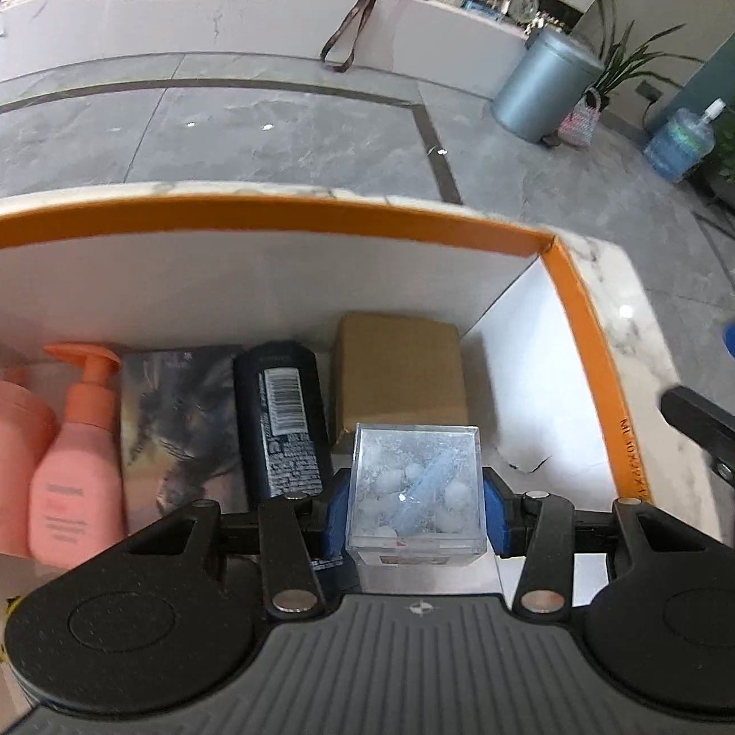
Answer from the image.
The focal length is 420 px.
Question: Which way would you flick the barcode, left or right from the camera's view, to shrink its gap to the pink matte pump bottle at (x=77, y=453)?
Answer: left

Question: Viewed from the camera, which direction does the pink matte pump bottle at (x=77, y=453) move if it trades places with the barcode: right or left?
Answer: right

